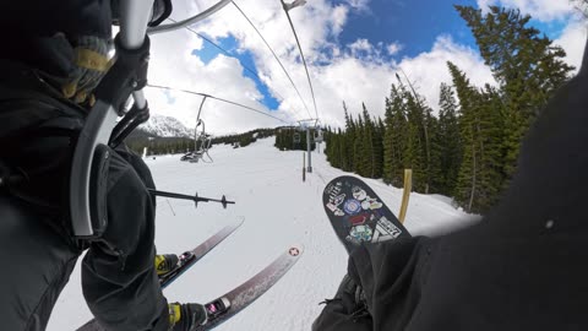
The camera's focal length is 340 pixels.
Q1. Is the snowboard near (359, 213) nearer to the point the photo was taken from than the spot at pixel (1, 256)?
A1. no

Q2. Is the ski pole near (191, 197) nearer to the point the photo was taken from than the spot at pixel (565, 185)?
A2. no

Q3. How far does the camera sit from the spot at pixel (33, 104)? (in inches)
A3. 34.8in

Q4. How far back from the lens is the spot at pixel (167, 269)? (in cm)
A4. 181.0cm

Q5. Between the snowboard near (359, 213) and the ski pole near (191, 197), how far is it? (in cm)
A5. 100.2cm

